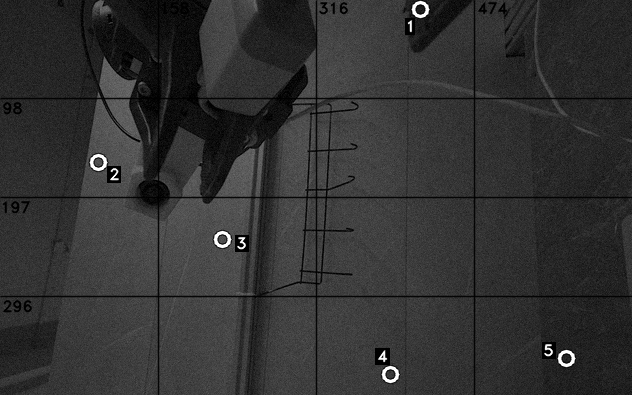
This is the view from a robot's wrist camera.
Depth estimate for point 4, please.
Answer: Roughly 542 millimeters.
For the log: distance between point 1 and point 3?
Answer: Roughly 601 millimeters.
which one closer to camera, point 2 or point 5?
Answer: Point 5.
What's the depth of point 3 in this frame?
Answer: Roughly 630 millimeters.
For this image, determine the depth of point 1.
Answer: Roughly 89 millimeters.
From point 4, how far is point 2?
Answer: Roughly 779 millimeters.
